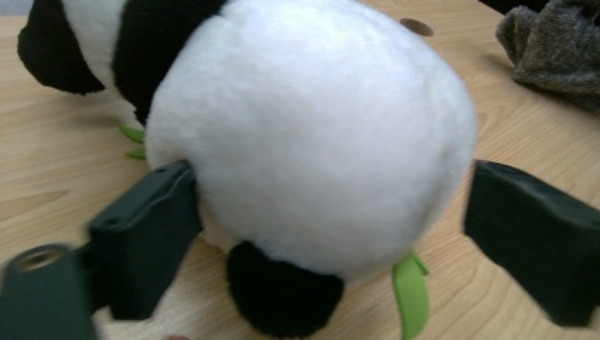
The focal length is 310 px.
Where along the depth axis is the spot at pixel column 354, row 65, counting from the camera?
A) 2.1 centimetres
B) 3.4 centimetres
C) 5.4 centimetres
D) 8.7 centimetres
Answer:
D
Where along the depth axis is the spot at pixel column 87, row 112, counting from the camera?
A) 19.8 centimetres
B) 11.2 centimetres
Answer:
A
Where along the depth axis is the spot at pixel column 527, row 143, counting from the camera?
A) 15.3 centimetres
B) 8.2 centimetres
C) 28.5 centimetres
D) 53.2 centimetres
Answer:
C
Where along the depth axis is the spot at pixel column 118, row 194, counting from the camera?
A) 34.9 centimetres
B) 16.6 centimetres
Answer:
B
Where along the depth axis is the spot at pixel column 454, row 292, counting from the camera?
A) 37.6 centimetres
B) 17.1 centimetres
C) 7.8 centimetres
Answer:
B
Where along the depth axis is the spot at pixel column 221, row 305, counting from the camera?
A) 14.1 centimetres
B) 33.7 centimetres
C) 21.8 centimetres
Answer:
A
